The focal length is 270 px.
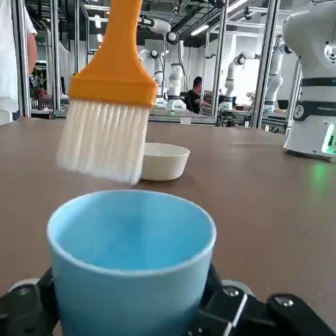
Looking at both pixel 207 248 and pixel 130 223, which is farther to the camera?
pixel 130 223

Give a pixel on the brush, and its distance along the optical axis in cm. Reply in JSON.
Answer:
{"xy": [109, 105], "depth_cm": 15.3}

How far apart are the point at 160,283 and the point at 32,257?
183mm

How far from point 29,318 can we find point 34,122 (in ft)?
3.969

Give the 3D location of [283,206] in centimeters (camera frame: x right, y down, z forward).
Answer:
(16.1, 5.4, 39.0)

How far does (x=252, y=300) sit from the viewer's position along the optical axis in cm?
10.7

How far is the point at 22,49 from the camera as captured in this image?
1186 millimetres

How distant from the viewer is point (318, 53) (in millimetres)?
720

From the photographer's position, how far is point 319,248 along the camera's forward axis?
11.12 inches

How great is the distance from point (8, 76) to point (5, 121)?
24.8 centimetres

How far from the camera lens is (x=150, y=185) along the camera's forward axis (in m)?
0.432

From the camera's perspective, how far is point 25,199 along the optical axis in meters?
0.340

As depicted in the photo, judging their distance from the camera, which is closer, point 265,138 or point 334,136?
point 334,136

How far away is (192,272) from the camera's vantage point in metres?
0.093

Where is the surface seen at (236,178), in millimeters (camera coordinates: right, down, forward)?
(125, 20, 508)

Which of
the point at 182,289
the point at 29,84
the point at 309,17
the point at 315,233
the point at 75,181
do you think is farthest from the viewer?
the point at 29,84

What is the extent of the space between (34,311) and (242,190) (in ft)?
1.301

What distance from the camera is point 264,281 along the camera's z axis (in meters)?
0.221
